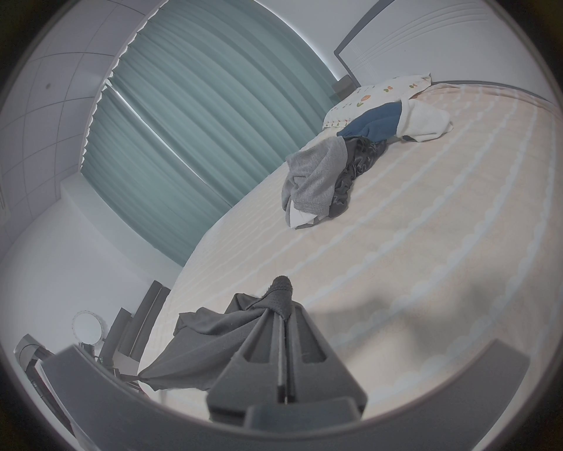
- the surface at x=271, y=123 range from camera: 1.27 m
- distance from camera to the surface at x=143, y=210: 1.72 m
- viewer distance to the surface at x=186, y=138: 1.29 m
- depth of the surface at x=280, y=230: 0.44 m
- the surface at x=350, y=189 distance from viewpoint: 0.34 m
- estimated depth of the surface at x=344, y=173: 0.34 m
- the surface at x=143, y=210 distance from the surface at x=344, y=173: 2.55 m
